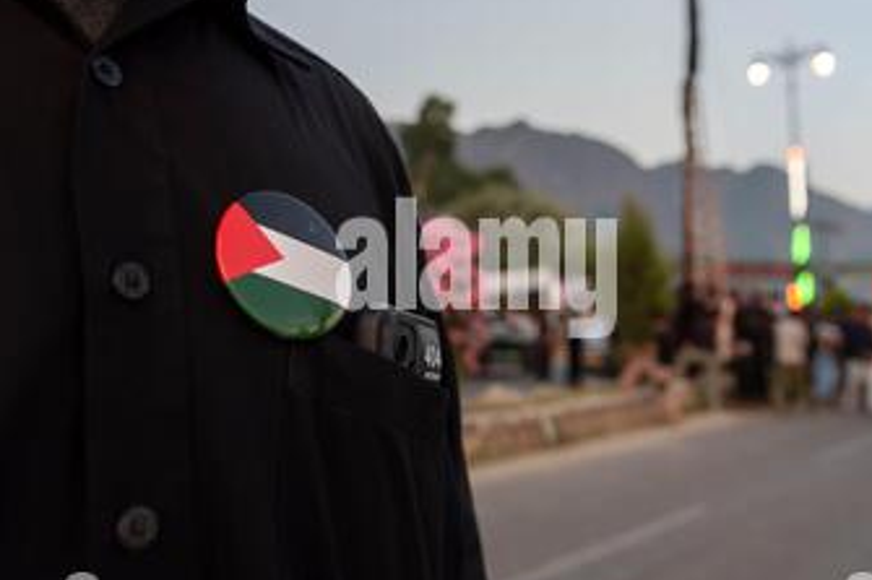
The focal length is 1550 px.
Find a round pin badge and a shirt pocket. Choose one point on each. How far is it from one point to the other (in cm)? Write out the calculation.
Round pin badge: at (285, 266), depth ≈ 53.4 cm
Shirt pocket: at (363, 498), depth ≈ 55.5 cm
Gap across the image ≈ 8.6 cm
Depth gap = 55.5 - 53.4 = 2.1 cm
Distance = √(gap across the image² + depth gap²) = √(8.6² + 2.1²) = 8.9 cm
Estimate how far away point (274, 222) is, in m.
0.534
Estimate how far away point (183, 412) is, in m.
0.493
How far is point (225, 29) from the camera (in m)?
0.569
